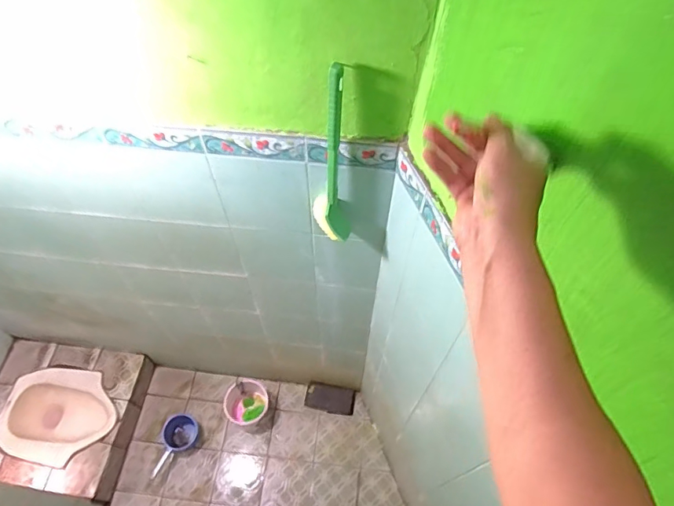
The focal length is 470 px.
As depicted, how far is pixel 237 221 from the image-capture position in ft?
3.852

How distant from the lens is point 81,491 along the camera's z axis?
1.941m

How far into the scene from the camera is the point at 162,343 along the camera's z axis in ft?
6.854

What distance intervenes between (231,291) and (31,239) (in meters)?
0.676

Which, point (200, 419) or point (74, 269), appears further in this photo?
point (200, 419)

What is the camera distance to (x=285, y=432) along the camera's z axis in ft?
7.367

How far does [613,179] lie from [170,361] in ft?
7.056

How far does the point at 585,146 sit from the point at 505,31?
0.175 m

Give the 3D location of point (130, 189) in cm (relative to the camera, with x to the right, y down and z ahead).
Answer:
(-52.0, -15.9, 119.0)

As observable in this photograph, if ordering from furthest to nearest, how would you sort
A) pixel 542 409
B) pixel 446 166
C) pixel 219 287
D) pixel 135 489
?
pixel 135 489 > pixel 219 287 > pixel 446 166 > pixel 542 409

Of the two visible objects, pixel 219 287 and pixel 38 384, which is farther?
pixel 38 384

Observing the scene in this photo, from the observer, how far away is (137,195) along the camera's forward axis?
3.953 feet

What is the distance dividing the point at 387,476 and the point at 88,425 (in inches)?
55.68

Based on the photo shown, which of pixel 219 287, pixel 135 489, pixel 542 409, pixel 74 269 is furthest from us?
pixel 135 489

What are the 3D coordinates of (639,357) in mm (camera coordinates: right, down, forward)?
(298, 103, 467)

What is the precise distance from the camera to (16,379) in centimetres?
220.5

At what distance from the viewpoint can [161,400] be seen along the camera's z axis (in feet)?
7.723

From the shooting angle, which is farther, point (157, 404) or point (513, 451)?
point (157, 404)

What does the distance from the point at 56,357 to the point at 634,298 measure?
8.063 feet

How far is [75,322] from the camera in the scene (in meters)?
2.068

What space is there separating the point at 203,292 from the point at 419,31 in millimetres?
1113

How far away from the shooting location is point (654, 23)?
36.0 centimetres

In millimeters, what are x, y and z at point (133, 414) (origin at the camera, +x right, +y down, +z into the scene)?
(-948, 750, 2203)
